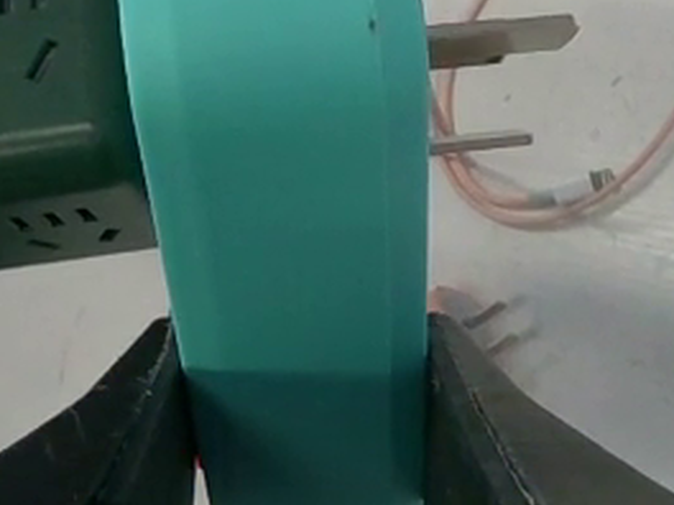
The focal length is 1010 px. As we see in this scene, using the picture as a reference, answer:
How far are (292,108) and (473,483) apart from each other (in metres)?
0.04

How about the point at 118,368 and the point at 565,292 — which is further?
the point at 565,292

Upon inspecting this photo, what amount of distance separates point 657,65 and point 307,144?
255 mm

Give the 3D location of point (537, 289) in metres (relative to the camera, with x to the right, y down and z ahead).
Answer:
(0.067, 0.012, 0.340)

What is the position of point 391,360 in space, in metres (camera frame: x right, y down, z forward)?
(0.006, 0.013, 0.119)

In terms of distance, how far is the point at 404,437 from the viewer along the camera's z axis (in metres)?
0.13

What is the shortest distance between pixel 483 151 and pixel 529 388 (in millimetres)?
89

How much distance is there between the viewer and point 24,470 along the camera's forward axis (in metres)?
0.09

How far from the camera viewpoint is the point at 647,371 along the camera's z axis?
0.31 meters

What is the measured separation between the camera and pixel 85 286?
0.55 m

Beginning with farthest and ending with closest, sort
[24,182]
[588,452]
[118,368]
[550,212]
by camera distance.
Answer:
[550,212] > [24,182] > [118,368] > [588,452]

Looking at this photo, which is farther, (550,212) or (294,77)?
(550,212)

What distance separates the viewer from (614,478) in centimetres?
8.7

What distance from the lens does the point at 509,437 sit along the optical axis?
98 mm

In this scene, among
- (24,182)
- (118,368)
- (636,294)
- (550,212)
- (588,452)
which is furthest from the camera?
(550,212)

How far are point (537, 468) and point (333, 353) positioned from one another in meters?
0.03

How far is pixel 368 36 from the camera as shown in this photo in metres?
0.10

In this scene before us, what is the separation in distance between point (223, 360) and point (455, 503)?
32 mm

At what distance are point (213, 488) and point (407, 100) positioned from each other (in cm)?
6.2

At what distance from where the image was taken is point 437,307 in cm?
36.9

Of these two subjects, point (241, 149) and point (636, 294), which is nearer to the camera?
point (241, 149)

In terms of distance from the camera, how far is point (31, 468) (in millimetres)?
89

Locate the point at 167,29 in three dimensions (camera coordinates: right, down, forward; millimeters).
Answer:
(-17, -22, 98)
